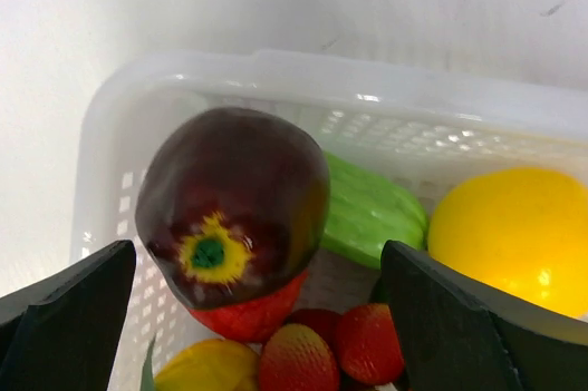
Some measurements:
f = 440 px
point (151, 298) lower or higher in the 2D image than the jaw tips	lower
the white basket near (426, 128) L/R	right
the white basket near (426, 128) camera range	172mm
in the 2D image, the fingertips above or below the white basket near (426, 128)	below
